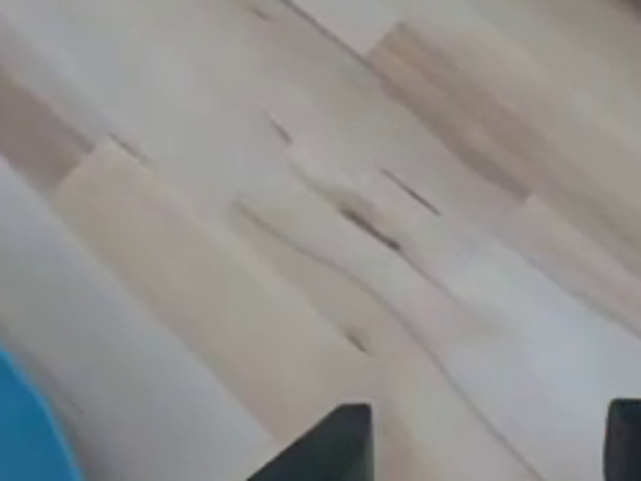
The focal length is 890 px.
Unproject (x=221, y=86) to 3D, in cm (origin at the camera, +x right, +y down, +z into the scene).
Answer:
(-4.0, -6.3, 37.8)

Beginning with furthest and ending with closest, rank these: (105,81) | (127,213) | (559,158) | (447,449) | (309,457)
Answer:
(105,81)
(127,213)
(559,158)
(447,449)
(309,457)

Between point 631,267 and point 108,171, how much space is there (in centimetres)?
21.0

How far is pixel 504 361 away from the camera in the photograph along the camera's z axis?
12.31 inches

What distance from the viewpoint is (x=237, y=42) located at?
1.260 feet

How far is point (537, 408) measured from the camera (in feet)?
0.999

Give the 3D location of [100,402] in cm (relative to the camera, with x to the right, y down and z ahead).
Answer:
(-8.1, 6.1, 34.0)

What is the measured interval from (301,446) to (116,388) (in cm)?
26.1

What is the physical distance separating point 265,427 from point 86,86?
0.168m

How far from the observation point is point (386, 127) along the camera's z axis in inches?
13.99

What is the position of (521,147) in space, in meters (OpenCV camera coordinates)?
(0.078, -0.036, 0.340)

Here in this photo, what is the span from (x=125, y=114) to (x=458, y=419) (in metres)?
0.187

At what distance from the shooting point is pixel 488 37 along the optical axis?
360 millimetres

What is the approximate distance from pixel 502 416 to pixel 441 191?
0.089 meters

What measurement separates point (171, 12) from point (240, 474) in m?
0.200

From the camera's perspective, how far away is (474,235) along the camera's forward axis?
1.089 ft

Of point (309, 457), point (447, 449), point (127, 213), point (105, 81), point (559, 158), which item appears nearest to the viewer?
point (309, 457)

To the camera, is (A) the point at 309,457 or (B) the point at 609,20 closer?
(A) the point at 309,457

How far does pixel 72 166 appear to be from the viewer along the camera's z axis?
1.243 feet

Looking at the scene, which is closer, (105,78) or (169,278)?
(169,278)

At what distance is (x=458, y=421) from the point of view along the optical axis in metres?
0.309

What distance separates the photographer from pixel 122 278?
14.00 inches
